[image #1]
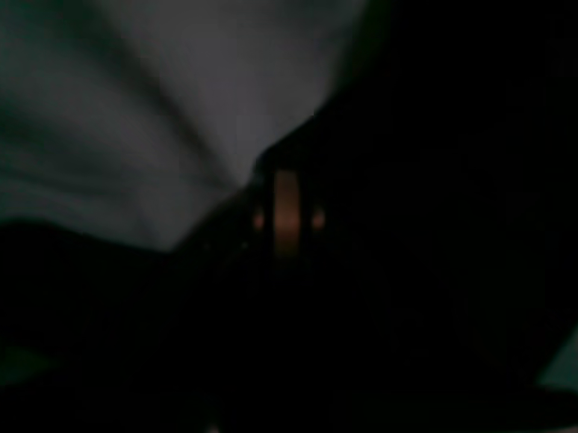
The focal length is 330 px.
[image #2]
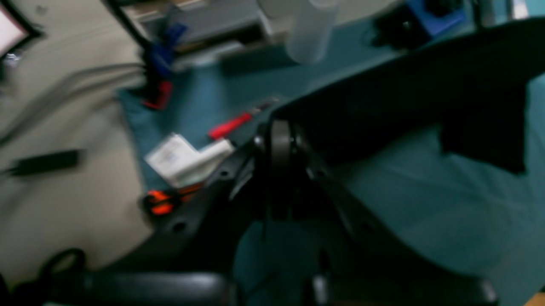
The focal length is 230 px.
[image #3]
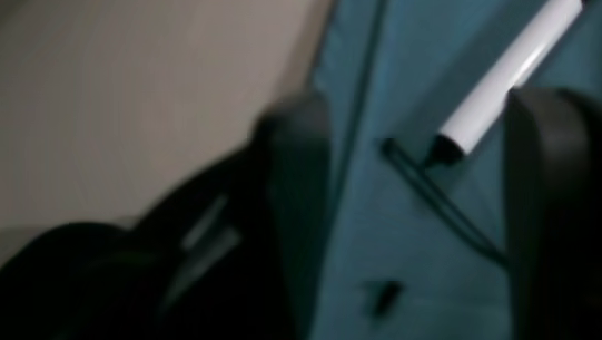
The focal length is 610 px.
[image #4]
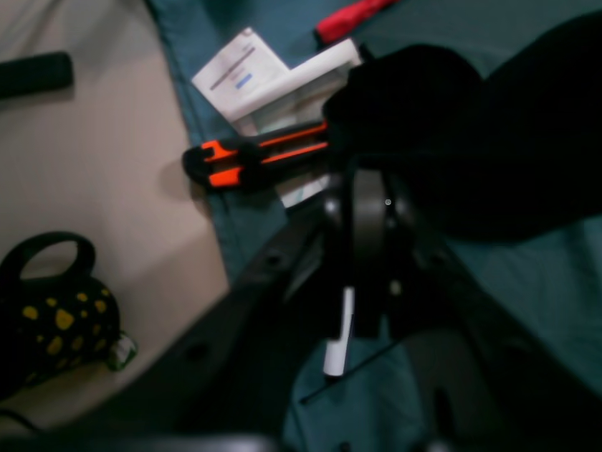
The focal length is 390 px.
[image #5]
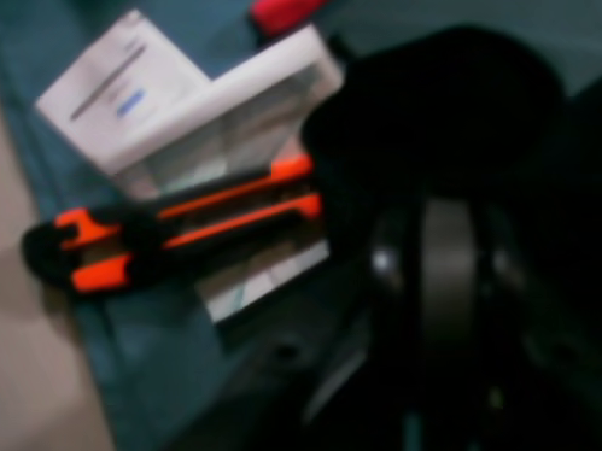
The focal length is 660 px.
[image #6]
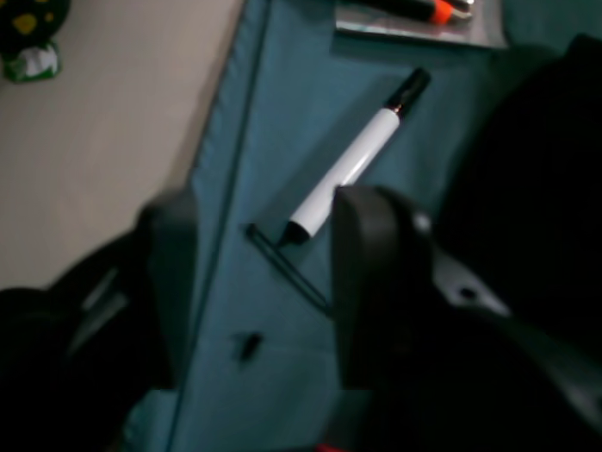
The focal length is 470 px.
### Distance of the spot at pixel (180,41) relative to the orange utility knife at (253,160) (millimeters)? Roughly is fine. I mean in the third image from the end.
about 130 millimeters

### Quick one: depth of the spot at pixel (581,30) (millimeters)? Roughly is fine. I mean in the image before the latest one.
about 315 millimeters

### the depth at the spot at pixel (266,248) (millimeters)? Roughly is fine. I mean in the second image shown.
about 383 millimeters

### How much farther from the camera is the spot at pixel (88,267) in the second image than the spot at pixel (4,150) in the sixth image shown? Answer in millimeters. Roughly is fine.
99 millimeters

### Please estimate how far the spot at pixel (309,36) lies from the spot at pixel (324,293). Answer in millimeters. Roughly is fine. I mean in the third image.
about 117 millimeters

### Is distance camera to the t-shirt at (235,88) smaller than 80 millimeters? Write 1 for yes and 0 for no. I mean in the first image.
0

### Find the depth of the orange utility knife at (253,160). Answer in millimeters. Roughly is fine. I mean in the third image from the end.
about 325 millimeters

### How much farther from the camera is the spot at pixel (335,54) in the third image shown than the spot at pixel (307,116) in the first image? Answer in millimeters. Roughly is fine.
169 millimeters

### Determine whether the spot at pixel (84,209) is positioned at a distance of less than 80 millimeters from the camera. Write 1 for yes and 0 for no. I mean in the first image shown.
0

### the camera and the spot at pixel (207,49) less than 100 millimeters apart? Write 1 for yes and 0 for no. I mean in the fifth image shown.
0

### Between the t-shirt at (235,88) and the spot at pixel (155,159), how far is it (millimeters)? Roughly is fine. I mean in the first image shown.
about 37 millimeters

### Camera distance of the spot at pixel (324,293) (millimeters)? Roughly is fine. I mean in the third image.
about 256 millimeters

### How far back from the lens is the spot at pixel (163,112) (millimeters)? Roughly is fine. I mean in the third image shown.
about 282 millimeters

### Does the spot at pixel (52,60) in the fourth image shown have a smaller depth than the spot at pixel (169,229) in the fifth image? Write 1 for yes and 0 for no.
0

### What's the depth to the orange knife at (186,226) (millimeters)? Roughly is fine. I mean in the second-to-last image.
about 324 millimeters

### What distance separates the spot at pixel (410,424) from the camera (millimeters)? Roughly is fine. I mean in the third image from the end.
about 314 millimeters

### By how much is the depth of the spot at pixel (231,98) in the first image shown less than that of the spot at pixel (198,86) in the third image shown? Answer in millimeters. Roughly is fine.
178 millimeters

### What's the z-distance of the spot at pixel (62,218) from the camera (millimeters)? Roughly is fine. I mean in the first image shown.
about 121 millimeters

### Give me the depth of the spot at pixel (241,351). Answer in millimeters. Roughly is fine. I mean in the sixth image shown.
about 250 millimeters

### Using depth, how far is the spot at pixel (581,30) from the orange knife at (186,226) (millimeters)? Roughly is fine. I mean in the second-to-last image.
about 212 millimeters

